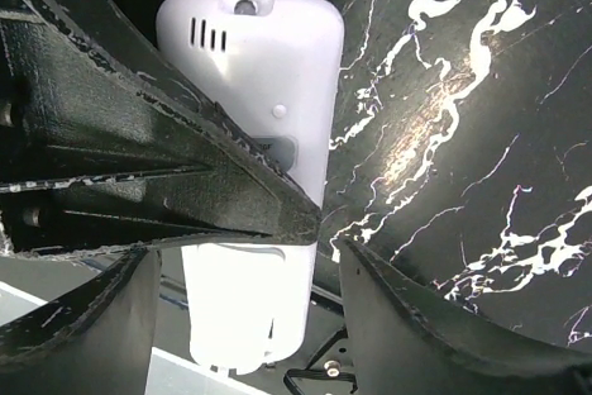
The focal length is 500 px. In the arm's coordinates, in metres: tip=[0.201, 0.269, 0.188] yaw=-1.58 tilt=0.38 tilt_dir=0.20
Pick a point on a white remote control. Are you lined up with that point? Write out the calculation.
White remote control: pixel (259, 48)
Going straight down, the gripper lands at: (252, 254)
Error right in the picture ≈ 0.003 m
Error up in the picture ≈ 0.063 m
Picture right, in the arm's axes = (cos(yaw), sin(yaw)) = (cos(-1.58), sin(-1.58)) = (-0.009, -1.000)
Picture up, in the arm's axes = (-sin(yaw), cos(yaw)) = (1.000, -0.009)
Move = error right · picture right + error up · picture up = 0.003 · (-0.009, -1.000) + 0.063 · (1.000, -0.009) = (0.063, -0.004) m
Goal = tip + move = (0.201, 0.269) + (0.063, -0.004) = (0.264, 0.265) m
Length of the move = √(0.063² + (-0.004)²) = 0.063 m
Lined up (within 0.02 m)? 0.063 ≥ 0.02, so no
